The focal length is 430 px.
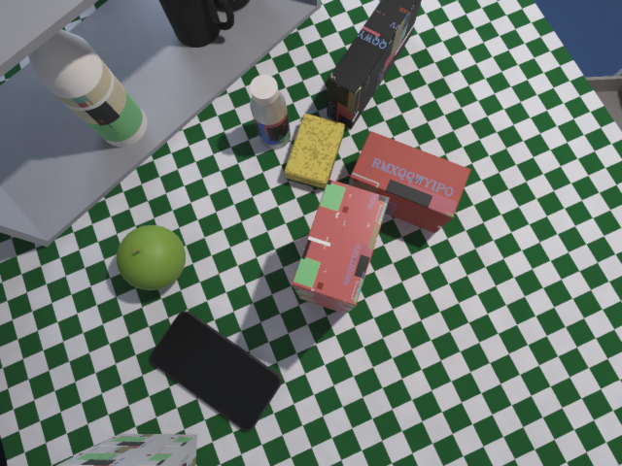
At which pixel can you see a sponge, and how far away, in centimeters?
(314, 151), 54.5 centimeters

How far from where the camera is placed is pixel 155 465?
382 millimetres

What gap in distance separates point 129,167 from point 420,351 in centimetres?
44.2

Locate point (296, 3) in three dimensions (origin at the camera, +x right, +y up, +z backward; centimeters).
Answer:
(-2.0, 33.4, -62.1)

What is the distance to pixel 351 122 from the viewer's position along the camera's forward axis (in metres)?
0.564

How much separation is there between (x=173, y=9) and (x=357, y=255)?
1.322 ft

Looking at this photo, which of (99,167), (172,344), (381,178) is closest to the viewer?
(381,178)

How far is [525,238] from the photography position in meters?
0.543

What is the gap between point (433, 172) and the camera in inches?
19.05

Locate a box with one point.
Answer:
(410,182)

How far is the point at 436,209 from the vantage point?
47.4cm

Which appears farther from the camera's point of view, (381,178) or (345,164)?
(345,164)

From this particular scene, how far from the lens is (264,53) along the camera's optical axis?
608 millimetres

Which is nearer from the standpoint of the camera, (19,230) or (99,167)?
(19,230)

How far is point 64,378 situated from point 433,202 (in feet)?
1.591

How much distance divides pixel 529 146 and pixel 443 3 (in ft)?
0.808

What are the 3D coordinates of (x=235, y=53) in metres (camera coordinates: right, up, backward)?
(-0.106, 0.254, -0.605)

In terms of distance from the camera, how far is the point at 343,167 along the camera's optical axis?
1.872 feet

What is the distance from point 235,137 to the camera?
23.01 inches
